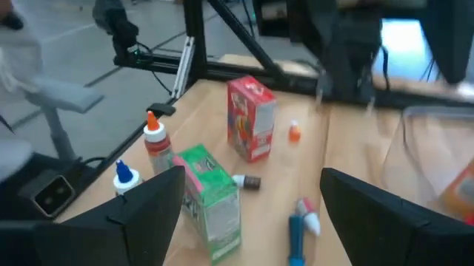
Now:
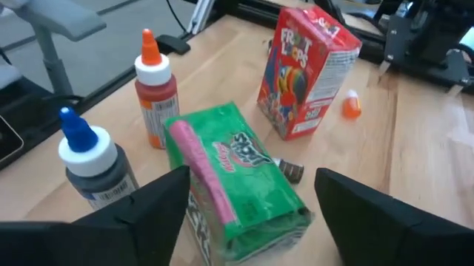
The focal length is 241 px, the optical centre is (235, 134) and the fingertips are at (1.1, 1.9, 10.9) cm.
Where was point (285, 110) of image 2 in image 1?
[244, 142]
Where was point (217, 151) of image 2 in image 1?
[195, 166]
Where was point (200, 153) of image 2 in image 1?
[187, 167]
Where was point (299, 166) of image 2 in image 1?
[257, 178]
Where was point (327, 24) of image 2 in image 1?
[256, 87]
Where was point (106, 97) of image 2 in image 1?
[121, 155]
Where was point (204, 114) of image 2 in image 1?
[188, 151]
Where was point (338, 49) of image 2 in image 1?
[262, 102]
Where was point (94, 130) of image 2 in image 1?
[130, 170]
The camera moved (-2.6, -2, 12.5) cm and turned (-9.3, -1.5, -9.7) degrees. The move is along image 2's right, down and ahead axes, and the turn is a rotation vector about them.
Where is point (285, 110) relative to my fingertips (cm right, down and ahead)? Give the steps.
Match in image 1: (244, 142)
Lens distortion: small
Without the rotation = (244, 142) rotated by (9.3, 1.5, 9.7) degrees = (252, 105)
Parallax in x = 252 - 285 = -33 px
Pixels from centre = 252 - 235 = 17 px
Depth = (focal length × move right - pixels from centre × move ahead) / parallax = (241 × (-2.6) - 17 × 12.5) / (-33) = (-626.6 - 212.5) / (-33) = -839.1 / (-33) = 25.4 cm
Right of the camera = (x - centre x) × depth / focal length = (285 - 235) × 25.4 / 241 = 5.3 cm
Down from the camera = (y - centre y) × depth / focal length = (110 - 134) × 25.4 / 241 = -2.5 cm
Offset = (right, down, depth) - fingertips = (5.3, -2.5, 25.4) - (1.1, 1.9, 10.9) = (4.2, -4.4, 14.5) cm
Is that point where the fingertips would close? no
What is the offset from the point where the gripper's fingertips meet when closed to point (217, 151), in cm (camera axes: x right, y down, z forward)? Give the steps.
Match in image 1: (195, 166)
Lens distortion: small
Without the rotation = (195, 166) rotated by (9.3, 1.5, 9.7) degrees = (200, 120)
Parallax in y = 120 - 151 = -31 px
Pixels from centre = 120 - 134 = -14 px
Depth = (focal length × move down - pixels from centre × move ahead) / parallax = (241 × (-2) - (-14) × 12.5) / (-31) = (-482 - (-175)) / (-31) = -307 / (-31) = 9.9 cm
Right of the camera = (x - centre x) × depth / focal length = (217 - 235) × 9.9 / 241 = -0.7 cm
Down from the camera = (y - centre y) × depth / focal length = (151 - 134) × 9.9 / 241 = 0.7 cm
Offset = (right, down, depth) - fingertips = (-0.7, 0.7, 9.9) - (1.1, 1.9, 10.9) = (-1.8, -1.2, -1.0) cm
Is that point where the fingertips would close? maybe
